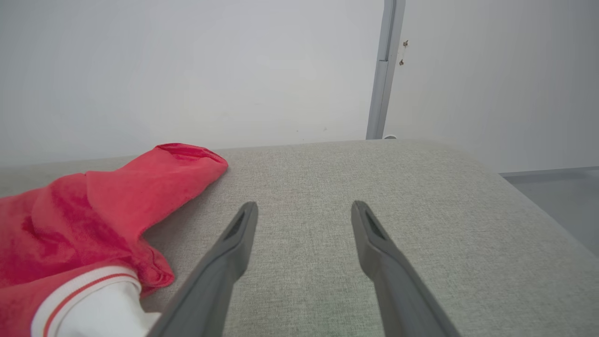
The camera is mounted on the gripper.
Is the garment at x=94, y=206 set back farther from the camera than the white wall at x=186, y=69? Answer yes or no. No.
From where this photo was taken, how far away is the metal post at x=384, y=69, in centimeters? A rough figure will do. 54 cm.
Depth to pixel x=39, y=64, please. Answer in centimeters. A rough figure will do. 39 cm.
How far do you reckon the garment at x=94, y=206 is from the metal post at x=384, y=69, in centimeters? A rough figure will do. 57 cm.
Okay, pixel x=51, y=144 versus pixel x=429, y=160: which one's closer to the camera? Pixel x=429, y=160.
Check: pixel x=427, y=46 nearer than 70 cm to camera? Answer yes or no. Yes.
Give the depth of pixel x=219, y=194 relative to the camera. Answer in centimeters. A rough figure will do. 27 cm.
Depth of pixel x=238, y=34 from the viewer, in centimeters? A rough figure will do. 41 cm.
